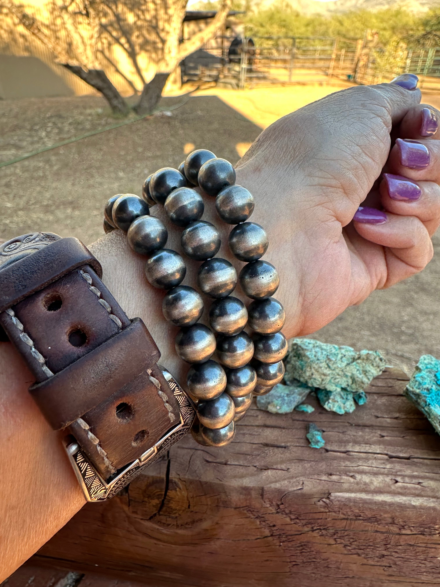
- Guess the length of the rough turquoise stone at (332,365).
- approx. 3.5 cm
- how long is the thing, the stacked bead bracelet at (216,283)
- approx. 7.1 cm
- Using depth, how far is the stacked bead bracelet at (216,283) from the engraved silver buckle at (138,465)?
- approx. 4.8 cm
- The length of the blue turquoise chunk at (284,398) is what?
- approx. 2.0 cm
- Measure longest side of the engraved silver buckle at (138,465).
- approx. 3.2 cm
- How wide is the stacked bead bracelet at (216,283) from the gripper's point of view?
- approx. 3.0 cm
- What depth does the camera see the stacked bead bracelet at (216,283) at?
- approx. 12.5 cm
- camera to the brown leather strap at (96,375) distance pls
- approx. 10.5 cm
